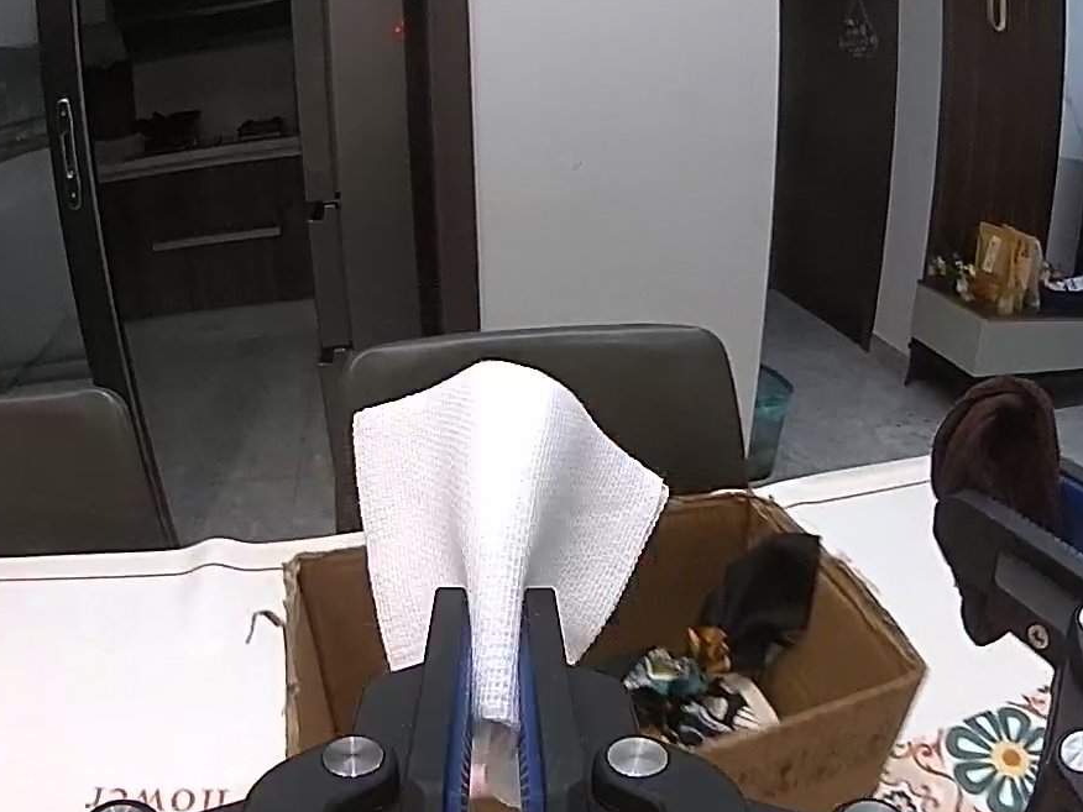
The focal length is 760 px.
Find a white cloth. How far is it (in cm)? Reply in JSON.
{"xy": [490, 483], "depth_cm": 13.5}
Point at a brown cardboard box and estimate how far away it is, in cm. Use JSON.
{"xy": [826, 685], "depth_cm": 30.7}
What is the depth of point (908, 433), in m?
2.173
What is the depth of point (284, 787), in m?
0.073
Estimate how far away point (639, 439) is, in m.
0.681
